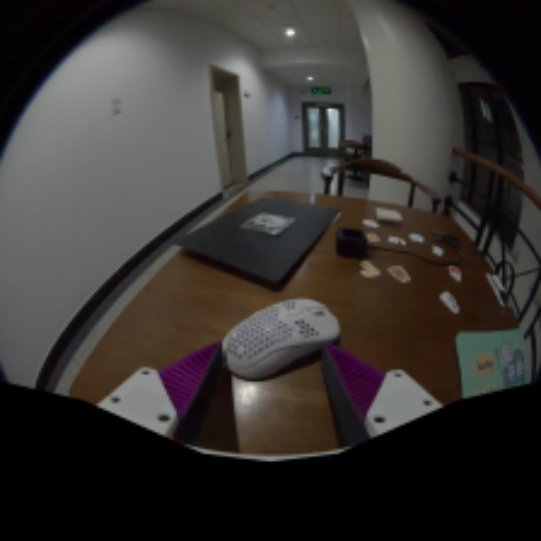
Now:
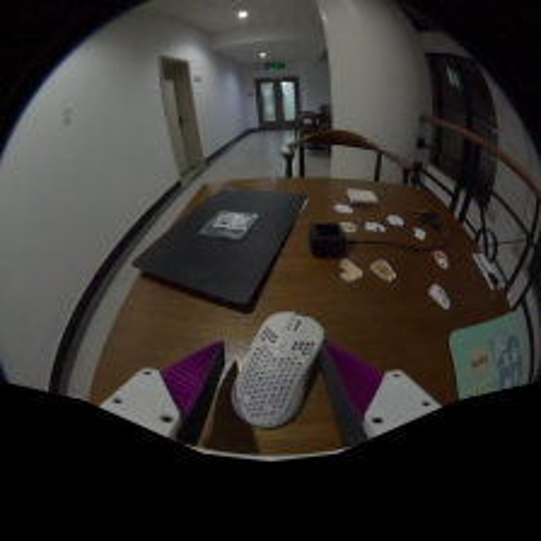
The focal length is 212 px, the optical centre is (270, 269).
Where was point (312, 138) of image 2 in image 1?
[352, 165]
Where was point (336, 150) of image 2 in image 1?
[374, 179]
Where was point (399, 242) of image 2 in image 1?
[417, 254]
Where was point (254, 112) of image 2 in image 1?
[300, 136]
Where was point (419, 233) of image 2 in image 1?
[437, 250]
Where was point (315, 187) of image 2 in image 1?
[349, 204]
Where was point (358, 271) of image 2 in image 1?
[376, 271]
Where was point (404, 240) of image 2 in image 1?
[422, 253]
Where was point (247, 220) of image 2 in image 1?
[284, 222]
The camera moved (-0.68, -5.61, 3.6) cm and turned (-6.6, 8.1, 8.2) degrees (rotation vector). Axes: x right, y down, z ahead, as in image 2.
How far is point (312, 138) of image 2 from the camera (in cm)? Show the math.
In image 1: (352, 165)
Lens distortion: too large to triangulate
Estimated depth ~ 100.2 cm
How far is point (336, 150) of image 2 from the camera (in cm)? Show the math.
In image 1: (374, 179)
Lens distortion: too large to triangulate
Estimated depth ~ 147.7 cm
